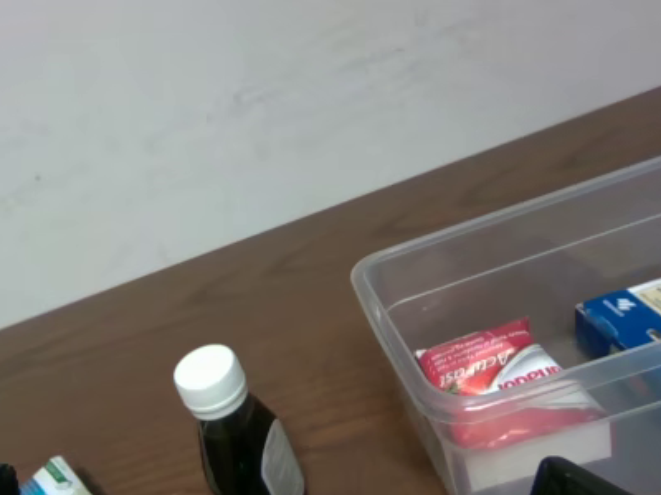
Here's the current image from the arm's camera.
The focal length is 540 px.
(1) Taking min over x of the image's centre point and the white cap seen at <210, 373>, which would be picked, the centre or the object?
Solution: the object
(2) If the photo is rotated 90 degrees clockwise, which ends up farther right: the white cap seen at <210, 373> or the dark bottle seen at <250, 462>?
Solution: the white cap
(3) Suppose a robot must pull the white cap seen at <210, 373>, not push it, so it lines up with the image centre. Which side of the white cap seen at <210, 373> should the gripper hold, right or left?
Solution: right
